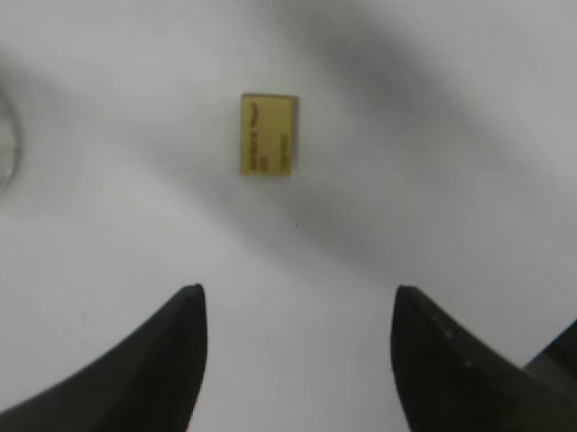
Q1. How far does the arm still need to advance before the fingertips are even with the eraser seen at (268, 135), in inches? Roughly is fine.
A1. 3 in

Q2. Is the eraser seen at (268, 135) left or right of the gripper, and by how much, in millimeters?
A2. 11 mm to the left

